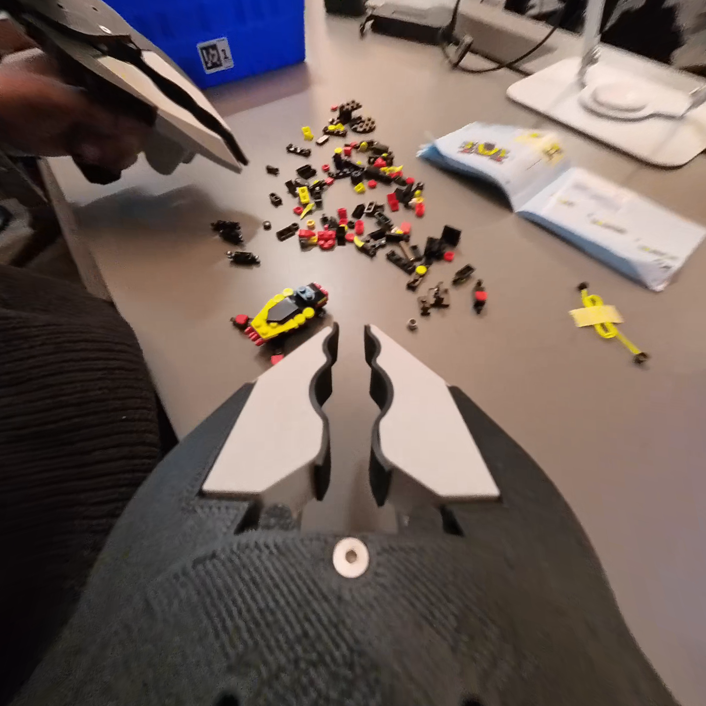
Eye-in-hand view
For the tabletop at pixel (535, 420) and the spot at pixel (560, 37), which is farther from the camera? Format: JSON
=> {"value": "spot at pixel (560, 37)"}
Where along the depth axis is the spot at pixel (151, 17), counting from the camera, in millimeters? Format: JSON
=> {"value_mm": 332}
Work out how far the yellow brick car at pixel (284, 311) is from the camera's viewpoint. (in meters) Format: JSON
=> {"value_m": 0.209}
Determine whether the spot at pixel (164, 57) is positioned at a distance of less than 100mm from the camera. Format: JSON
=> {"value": false}
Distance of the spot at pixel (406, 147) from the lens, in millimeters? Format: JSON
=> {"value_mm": 341}
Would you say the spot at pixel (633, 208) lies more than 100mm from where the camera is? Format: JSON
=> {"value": true}
